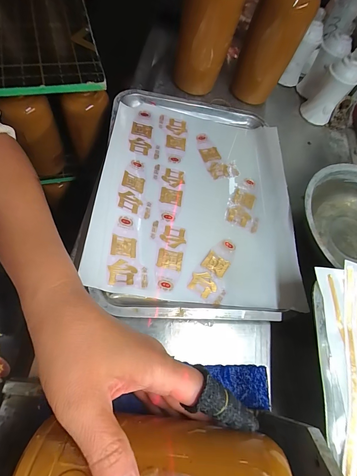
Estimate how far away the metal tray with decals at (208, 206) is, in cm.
36.7
